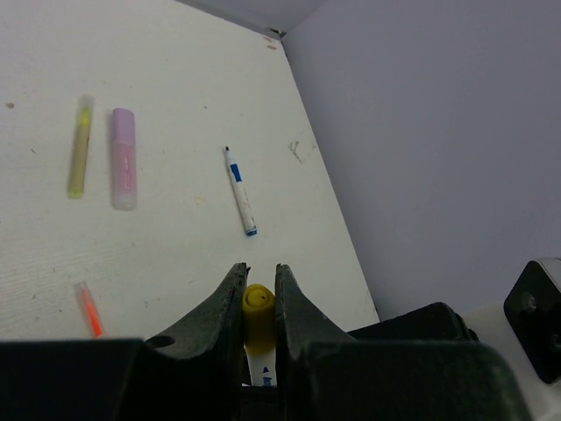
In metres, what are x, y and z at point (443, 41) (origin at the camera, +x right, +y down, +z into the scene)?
(0.289, -0.313, 0.618)

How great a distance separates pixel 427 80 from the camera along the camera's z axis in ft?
2.111

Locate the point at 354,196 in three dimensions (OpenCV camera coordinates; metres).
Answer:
(0.153, -0.036, 0.762)

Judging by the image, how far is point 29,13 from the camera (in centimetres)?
36.2

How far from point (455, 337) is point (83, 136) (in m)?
0.381

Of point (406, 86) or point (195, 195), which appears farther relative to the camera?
point (406, 86)

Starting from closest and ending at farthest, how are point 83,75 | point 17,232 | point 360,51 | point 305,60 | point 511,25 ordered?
point 17,232
point 83,75
point 511,25
point 360,51
point 305,60

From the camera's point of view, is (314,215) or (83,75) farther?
(314,215)

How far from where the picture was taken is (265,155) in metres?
0.589

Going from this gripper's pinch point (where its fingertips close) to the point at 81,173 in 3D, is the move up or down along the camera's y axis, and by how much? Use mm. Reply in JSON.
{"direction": "up", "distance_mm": 65}

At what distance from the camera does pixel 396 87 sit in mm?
678

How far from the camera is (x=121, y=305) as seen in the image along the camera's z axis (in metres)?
0.342

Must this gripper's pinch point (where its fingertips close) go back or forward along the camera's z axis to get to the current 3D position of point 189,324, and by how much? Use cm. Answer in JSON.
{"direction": "back", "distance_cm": 6.5}

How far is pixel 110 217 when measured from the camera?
360mm

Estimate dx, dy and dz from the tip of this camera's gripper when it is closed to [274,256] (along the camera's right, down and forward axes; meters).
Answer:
(-0.009, 0.043, 0.383)

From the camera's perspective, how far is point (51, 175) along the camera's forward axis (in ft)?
1.082

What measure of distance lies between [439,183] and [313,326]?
0.647 metres

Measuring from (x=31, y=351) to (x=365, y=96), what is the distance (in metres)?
0.757

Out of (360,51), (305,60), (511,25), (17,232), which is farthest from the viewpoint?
(305,60)

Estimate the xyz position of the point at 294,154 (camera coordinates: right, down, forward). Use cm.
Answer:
(1.7, -11.2, 65.7)

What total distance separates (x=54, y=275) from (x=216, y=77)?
385 millimetres

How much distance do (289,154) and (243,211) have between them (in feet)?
0.631

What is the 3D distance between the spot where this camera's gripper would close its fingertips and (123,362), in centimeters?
11.7

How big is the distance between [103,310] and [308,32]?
2.346ft

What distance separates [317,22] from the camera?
2.489ft

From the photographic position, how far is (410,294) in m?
0.718

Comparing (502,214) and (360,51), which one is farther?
(360,51)
